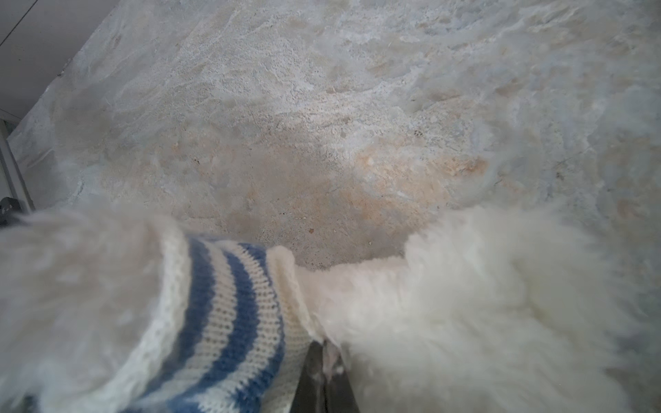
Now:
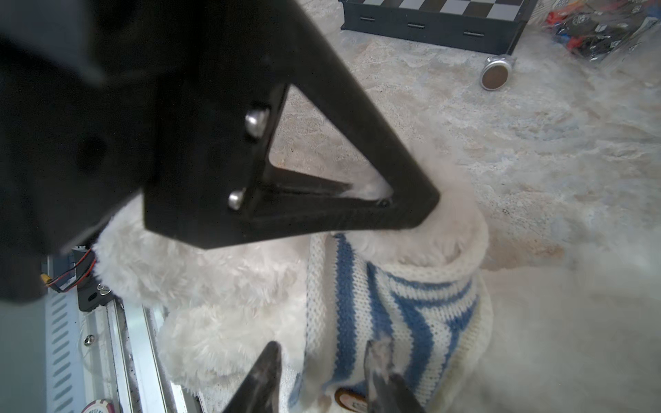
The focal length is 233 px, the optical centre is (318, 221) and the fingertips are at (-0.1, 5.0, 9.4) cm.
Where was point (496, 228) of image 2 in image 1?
[408, 157]
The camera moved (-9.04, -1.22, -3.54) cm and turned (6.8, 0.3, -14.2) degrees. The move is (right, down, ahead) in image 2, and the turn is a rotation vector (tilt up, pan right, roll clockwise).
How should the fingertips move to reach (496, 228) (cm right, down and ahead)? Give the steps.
Match in image 1: (408, 157)
Lens distortion: small
Corrected for the turn = (408, 157) rotated by (-6.8, -0.3, 14.2) degrees = (414, 209)
Parallax in x = 414 - 496 = -82 px
Pixels from centre = 414 - 318 = 96 px
Depth = (focal length * move right - pixels from centre * move ahead) / parallax = (233 * (-9.04) - 96 * (-3.54)) / (-82) = (-2106.32 - (-339.84)) / (-82) = -1766.48 / (-82) = 21.5 cm
Right of the camera = (x - centre x) * depth / focal length = (496 - 318) * 21.5 / 233 = 16.4 cm
Down from the camera = (y - centre y) * depth / focal length = (228 - 221) * 21.5 / 233 = 0.6 cm
From the fingertips = (right, down, depth) - fingertips = (16.4, 0.6, 21.5) - (-0.1, 5.0, 9.4) = (16.5, -4.4, 12.1) cm
Between the fingers? no
